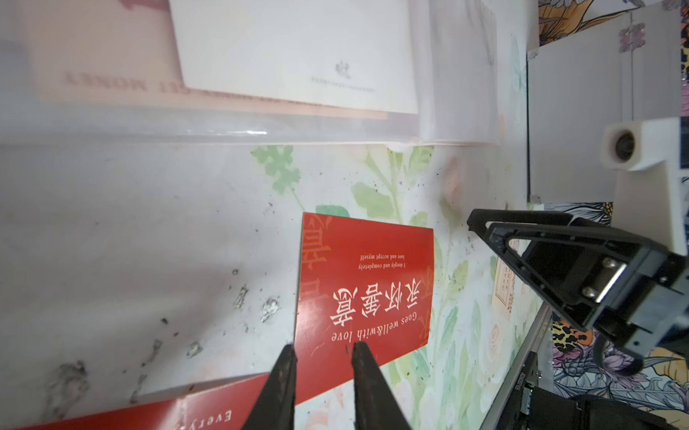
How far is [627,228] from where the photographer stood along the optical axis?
0.20m

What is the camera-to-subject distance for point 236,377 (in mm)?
109

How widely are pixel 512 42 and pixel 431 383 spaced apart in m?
0.46

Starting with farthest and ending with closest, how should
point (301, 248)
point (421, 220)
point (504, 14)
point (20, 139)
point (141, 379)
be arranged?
point (504, 14) → point (421, 220) → point (301, 248) → point (141, 379) → point (20, 139)

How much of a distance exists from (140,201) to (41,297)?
35mm

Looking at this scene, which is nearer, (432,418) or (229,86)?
(229,86)

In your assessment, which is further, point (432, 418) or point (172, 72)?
point (432, 418)

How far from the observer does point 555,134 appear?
451mm

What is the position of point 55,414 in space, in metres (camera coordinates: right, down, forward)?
(-0.085, 0.055, 0.071)

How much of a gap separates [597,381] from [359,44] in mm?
854

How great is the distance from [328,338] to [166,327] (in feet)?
0.27

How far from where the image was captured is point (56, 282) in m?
0.07

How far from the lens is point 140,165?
0.277 feet

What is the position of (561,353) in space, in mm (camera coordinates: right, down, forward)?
(515, 310, 658)

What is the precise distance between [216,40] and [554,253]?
24.9cm

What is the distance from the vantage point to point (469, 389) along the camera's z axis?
29.6cm

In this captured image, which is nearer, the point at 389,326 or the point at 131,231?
the point at 131,231

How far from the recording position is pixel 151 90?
2.83 inches

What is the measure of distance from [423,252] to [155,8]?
209mm

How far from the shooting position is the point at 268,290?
12.0cm

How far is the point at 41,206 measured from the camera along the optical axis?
68 mm

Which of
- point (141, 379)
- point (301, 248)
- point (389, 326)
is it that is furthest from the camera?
point (389, 326)

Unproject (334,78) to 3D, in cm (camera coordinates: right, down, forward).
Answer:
(-0.5, -6.0, 12.1)
